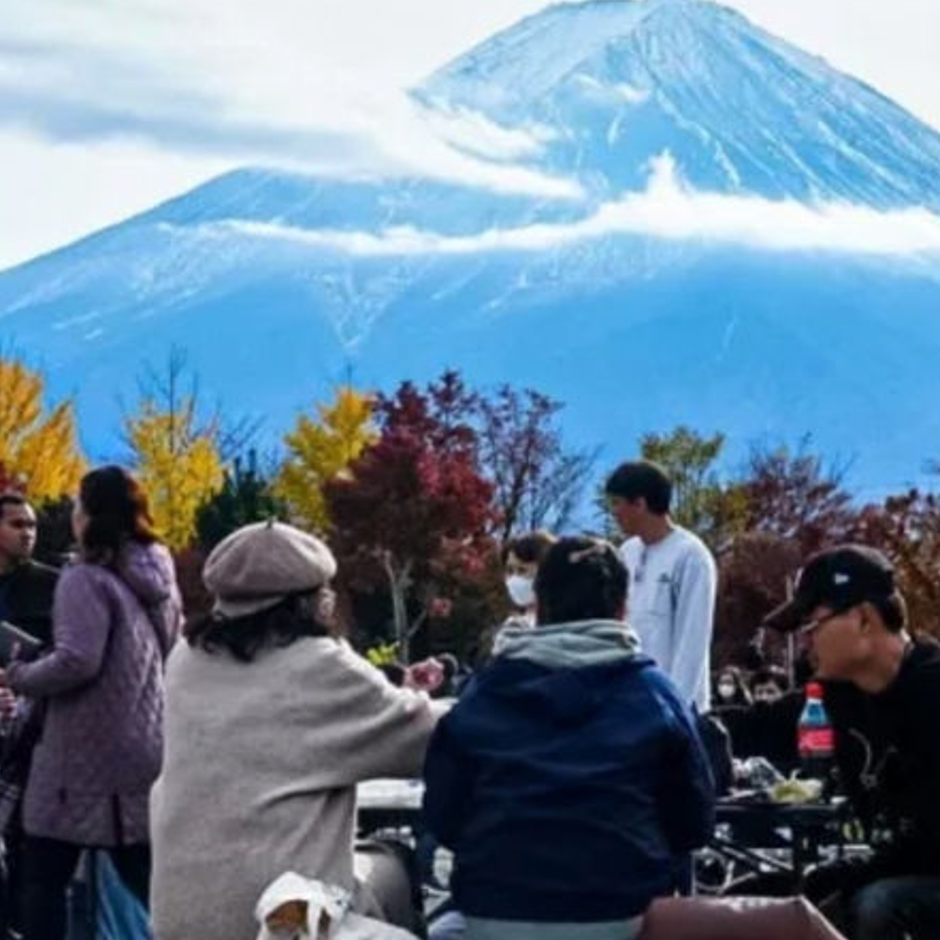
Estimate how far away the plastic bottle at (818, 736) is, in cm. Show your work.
Endpoints: (814, 681), (814, 778)
Actual span ≈ 31.1 cm
Apparent span = 778 − 681 = 97 px
Focal length ≈ 3190 px
Distance from the camera = focal length × actual span / apparent span = 3190 × 31.1 / 97 = 1022.8 cm
